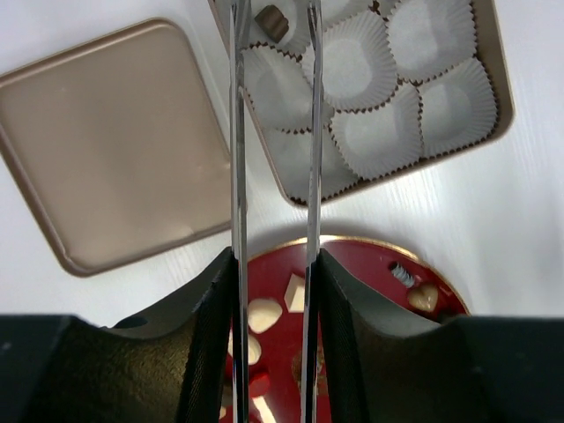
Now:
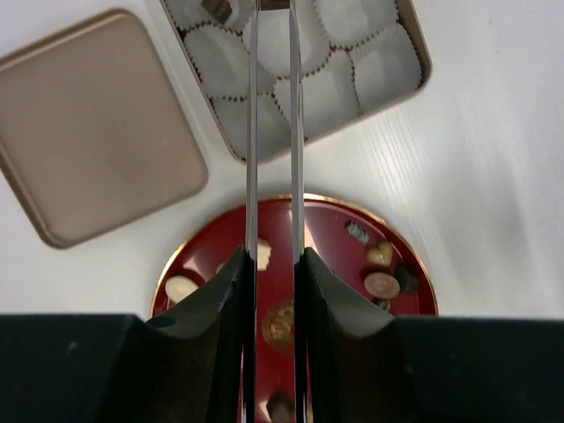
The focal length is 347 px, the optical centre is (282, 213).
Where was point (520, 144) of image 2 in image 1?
out of view
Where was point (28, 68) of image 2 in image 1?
[53, 78]
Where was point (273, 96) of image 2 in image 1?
[330, 130]
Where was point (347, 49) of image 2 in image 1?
[416, 84]
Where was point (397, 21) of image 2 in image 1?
[474, 55]
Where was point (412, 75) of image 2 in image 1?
[484, 116]
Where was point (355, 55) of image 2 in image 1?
[423, 89]
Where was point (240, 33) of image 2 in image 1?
[299, 58]
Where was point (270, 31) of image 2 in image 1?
[328, 54]
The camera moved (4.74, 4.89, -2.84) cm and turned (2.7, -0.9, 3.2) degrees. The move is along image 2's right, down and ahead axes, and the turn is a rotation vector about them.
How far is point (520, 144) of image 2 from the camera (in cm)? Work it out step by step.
Same point in image 1: out of view, so can't triangulate
Depth by eye ≈ 35.0 cm
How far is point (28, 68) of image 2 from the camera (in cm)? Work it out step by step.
Same point in image 1: (53, 78)
Lens distortion: small
Corrected for the turn = (53, 78) rotated by (-2.7, 0.9, -3.2) degrees = (58, 110)
Shift in y = 110 - 68 = 42 px
Pixels from centre = 110 - 213 = -103 px
Depth = (focal length · move down - pixels from centre · move ahead) / shift = (347 · 4.89 - (-103) · (-2.84)) / 42 = (1696.83 - 292.52) / 42 = 1404.31 / 42 = 33.4 cm
